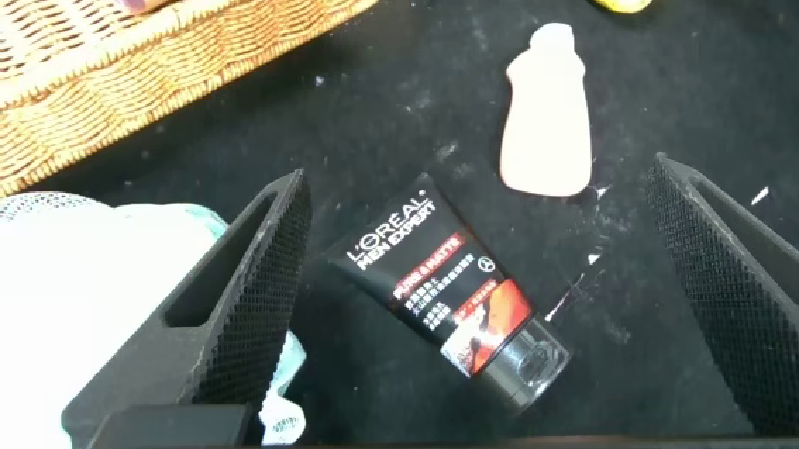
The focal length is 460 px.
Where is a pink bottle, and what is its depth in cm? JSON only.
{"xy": [550, 111], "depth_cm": 27.5}
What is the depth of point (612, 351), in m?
0.266
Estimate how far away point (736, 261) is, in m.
0.084
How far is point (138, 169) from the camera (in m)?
0.239
